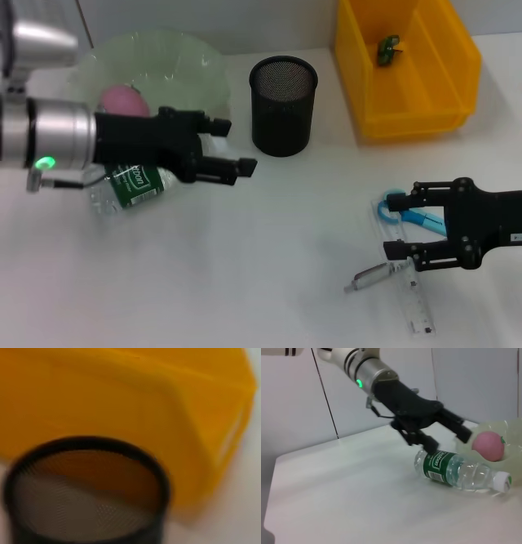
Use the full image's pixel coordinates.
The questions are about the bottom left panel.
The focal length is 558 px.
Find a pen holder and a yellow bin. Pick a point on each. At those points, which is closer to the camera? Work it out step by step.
Pen holder: pixel (85, 520), depth: about 33.7 cm
Yellow bin: pixel (95, 382), depth: about 37.7 cm
Depths: 33.7 < 37.7
Closer: pen holder
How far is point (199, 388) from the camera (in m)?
0.50
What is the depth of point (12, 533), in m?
0.26
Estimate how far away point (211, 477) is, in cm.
38.4
